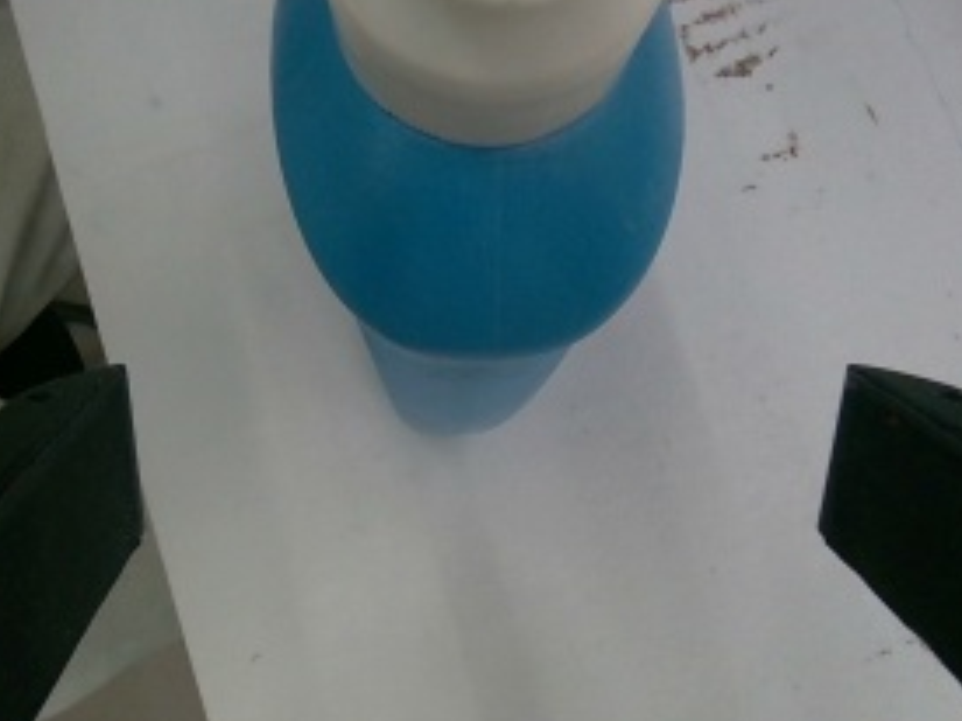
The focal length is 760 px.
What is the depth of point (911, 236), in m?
0.258
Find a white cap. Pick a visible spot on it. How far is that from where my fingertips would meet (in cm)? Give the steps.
Where the fingertips would meet: at (468, 397), depth: about 11.2 cm
White cap: at (494, 22), depth: about 6.2 cm
Ahead = object depth - fingertip depth = 6.2 - 11.2 = -5.0 cm
Right of the fingertips: about -0.2 cm
Down from the fingertips: about -3.4 cm
Total distance = sqrt(ahead^2 + right^2 + down^2) = sqrt((-5.0)^2 + (-0.2)^2 + (-3.4)^2) = 6.0 cm
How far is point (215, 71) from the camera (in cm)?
27.5
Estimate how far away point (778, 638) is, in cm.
23.8
